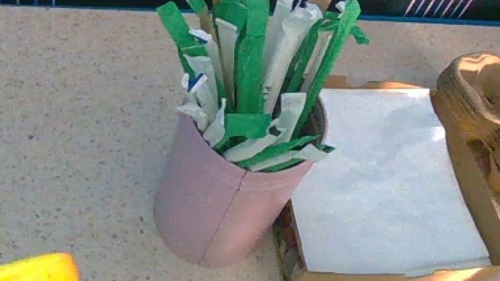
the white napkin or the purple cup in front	the purple cup
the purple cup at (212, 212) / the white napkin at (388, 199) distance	21 centimetres
